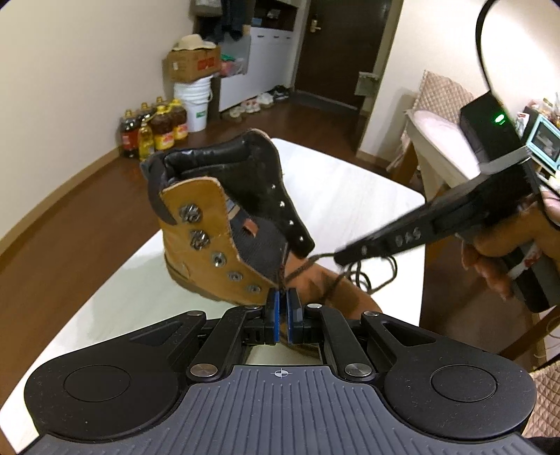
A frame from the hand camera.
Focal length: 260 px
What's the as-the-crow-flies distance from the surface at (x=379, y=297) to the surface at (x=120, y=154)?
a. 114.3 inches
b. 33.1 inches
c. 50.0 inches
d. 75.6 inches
d.
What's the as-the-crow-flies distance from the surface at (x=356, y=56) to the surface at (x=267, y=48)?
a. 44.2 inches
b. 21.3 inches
a.
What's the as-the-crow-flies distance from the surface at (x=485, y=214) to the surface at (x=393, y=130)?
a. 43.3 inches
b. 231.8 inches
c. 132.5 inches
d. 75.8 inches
d.
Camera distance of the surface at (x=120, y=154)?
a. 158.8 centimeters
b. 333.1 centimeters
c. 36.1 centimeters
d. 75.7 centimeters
a.
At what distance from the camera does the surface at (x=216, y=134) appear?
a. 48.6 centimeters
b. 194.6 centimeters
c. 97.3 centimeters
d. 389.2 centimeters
b.
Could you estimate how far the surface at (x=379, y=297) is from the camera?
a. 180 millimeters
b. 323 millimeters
b.
